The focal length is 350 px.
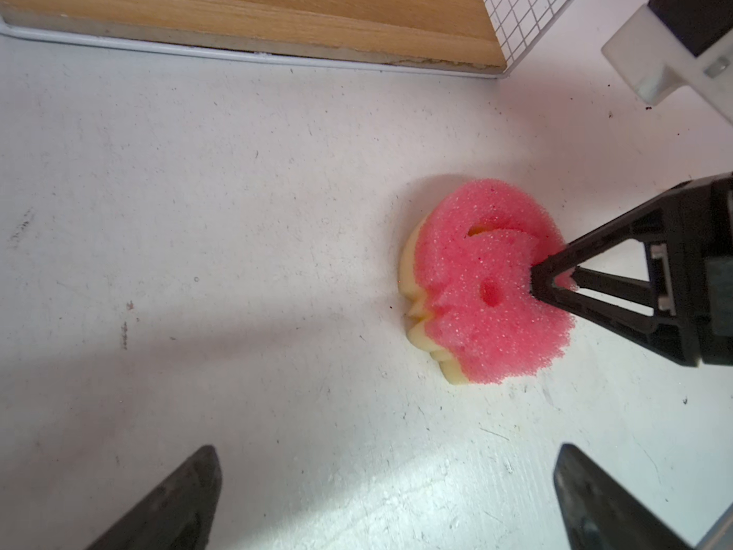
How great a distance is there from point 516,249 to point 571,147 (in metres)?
0.163

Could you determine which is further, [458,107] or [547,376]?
[458,107]

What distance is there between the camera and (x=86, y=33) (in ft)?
0.537

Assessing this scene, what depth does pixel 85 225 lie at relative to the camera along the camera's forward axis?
0.152 m

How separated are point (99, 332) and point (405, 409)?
5.41 inches

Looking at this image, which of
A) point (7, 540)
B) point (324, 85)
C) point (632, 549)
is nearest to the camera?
point (632, 549)

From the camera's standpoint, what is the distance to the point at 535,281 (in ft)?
0.625

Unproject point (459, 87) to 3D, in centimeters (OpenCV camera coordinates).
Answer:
(7.1, -13.2, 25.8)

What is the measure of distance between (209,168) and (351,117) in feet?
0.290

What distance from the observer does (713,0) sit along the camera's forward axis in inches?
4.64

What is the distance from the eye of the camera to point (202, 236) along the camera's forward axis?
0.167 metres

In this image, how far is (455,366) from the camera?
0.183 metres

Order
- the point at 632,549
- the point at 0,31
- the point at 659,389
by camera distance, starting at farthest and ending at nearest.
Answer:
the point at 659,389
the point at 0,31
the point at 632,549

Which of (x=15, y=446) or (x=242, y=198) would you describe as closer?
(x=15, y=446)

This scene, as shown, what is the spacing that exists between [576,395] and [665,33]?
7.52 inches

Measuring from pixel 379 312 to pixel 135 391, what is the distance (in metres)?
0.110

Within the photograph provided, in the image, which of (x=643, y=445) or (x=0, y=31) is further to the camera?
(x=643, y=445)

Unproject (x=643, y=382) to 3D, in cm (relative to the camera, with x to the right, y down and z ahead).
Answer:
(20.9, 7.5, 25.3)

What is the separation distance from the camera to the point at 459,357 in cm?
17.9

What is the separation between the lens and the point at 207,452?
9.3 centimetres

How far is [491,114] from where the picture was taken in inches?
10.41

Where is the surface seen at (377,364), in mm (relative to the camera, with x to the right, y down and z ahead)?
(7, 43, 182)

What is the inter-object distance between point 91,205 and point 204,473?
0.123 meters
